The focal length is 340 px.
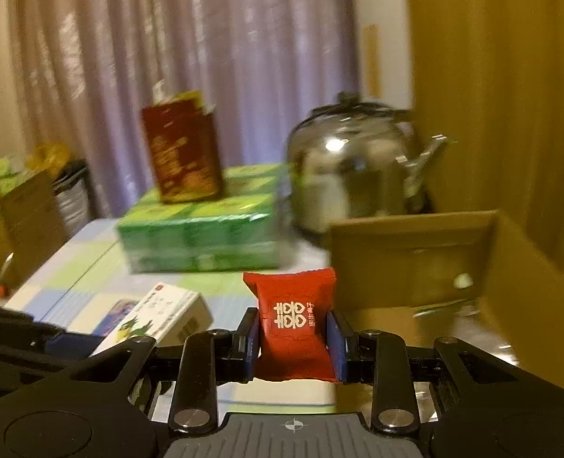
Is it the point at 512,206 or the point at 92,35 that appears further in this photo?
the point at 92,35

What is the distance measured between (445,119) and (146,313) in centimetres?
63.2

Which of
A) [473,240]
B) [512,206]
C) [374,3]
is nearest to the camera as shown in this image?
[473,240]

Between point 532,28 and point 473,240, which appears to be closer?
point 473,240

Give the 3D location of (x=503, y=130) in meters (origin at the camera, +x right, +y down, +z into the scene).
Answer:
(0.457, -0.207, 0.600)

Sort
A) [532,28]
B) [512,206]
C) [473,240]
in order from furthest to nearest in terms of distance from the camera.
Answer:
[512,206], [532,28], [473,240]

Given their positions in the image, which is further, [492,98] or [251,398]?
[492,98]

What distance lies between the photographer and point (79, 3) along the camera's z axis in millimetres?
1245

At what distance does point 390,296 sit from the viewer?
0.422 metres

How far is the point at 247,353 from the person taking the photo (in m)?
0.100

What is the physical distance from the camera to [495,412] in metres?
0.051

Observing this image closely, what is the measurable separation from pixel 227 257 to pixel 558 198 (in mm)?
769

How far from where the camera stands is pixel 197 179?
0.547 metres

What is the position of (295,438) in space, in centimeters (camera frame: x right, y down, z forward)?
(0.2, 3.5, 5.1)

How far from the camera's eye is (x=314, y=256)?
0.569m

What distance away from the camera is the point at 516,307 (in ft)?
1.044

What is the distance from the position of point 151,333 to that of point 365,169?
427 mm

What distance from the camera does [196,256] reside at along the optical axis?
541 mm

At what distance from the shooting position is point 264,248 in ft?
1.721

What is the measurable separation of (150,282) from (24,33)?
1870 mm

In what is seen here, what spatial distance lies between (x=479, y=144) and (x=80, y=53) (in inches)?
68.24

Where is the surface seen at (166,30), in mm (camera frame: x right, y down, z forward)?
(-508, -865, 1294)

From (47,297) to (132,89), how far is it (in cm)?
117.3
